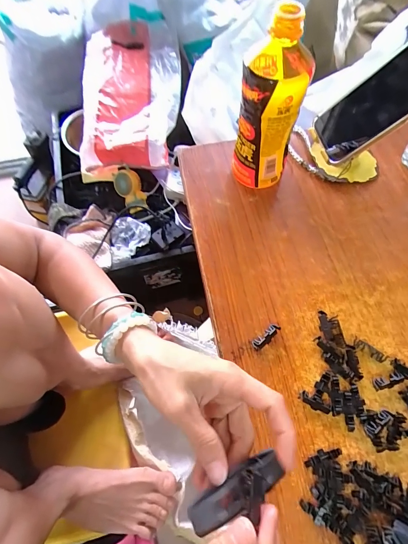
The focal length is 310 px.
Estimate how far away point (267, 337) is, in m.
0.327
